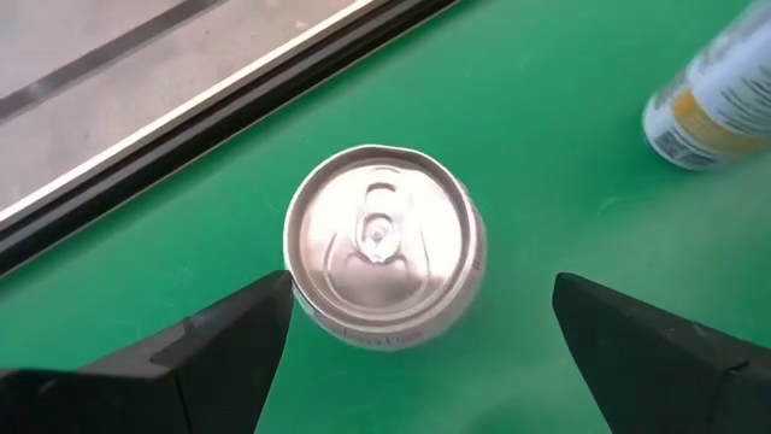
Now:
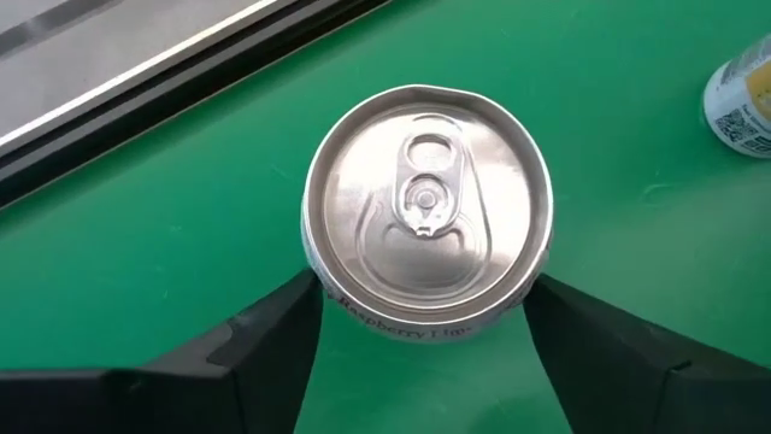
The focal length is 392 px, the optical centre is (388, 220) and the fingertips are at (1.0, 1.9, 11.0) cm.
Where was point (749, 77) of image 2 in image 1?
[673, 103]
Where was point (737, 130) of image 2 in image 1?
[673, 148]
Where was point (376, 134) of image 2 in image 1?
[339, 183]
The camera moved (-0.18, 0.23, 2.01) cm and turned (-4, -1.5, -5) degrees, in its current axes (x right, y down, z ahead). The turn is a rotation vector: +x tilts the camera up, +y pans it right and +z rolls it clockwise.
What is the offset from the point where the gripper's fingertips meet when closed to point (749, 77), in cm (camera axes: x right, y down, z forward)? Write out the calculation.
Same point in image 1: (673, 103)
Lens distortion: small
Without the rotation = (673, 103) rotated by (4, 1.5, 5) degrees = (706, 97)
Parallax in x = 706 − 749 = -43 px
Pixels from centre = 706 − 388 = 318 px
Depth = (focal length × move right − pixels from centre × move ahead) / parallax = (392 × (-0.18) − 318 × 2.01) / (-43) = (-70.56 − 639.18) / (-43) = -709.74 / (-43) = 16.5 cm
Right of the camera ≈ 15.4 cm
Down from the camera ≈ -6.1 cm
From the fingertips = (right, down, depth) − fingertips = (15.4, -6.1, 16.5) − (1.0, 1.9, 11.0) = (14.4, -8.0, 5.5) cm
If I closed now, would that point be between the fingertips? no
